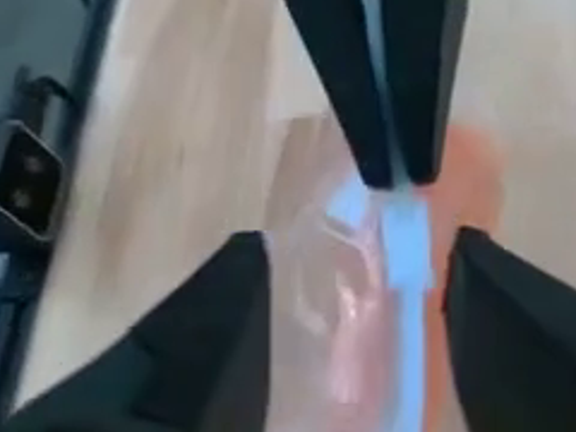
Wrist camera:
For the spot at x=402, y=6 versus the spot at x=474, y=8, closer to the camera is the spot at x=402, y=6.
For the spot at x=260, y=272 versus the spot at x=162, y=56, closer to the camera is the spot at x=260, y=272.
For the spot at x=118, y=162 versus the spot at x=560, y=140, closer to the camera is the spot at x=560, y=140.
The spot at x=80, y=102 lies at roughly 40.1 centimeters from the camera.
A string stretched from the spot at x=118, y=162 to the spot at x=162, y=56 would measure 6.5 centimeters.
